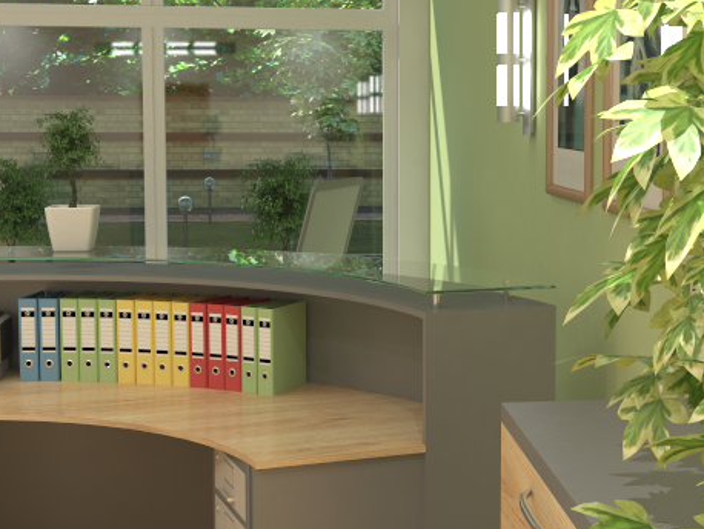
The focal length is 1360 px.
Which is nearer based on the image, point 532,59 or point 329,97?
point 532,59

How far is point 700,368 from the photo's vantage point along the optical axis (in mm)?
1529

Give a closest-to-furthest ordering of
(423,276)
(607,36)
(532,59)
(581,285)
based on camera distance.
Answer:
(607,36) → (423,276) → (581,285) → (532,59)

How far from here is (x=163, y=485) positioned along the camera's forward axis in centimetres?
498

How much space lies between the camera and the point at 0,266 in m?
4.97

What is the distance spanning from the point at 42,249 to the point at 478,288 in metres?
1.87

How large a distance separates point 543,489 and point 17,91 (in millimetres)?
7414

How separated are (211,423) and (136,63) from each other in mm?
5638

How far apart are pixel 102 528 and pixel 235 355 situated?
0.98 metres

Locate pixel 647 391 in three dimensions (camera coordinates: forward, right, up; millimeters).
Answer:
(1728, 380, -164)

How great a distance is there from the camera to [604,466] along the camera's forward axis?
246 centimetres

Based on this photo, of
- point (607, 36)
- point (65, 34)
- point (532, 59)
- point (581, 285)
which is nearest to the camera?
point (607, 36)

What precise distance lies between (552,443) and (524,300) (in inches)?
52.3

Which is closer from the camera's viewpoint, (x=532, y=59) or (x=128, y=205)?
(x=532, y=59)

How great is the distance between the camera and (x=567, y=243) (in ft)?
15.2

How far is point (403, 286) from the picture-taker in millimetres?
3851

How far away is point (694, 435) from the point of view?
1590mm

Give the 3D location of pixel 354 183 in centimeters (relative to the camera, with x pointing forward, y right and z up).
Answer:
(737, 2, 43)

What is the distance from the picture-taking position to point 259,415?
4.17 meters

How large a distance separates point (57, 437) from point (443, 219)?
12.7 ft

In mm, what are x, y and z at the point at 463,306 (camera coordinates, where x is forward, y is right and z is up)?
(3833, 314, -119)

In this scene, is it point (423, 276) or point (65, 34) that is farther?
point (65, 34)

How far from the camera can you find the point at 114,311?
4704mm
